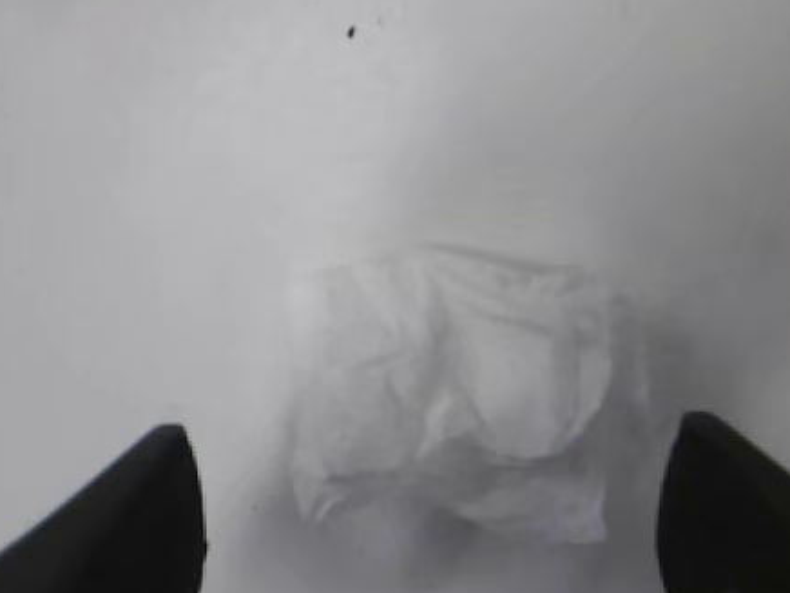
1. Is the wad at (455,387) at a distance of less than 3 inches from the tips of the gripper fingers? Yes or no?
Yes
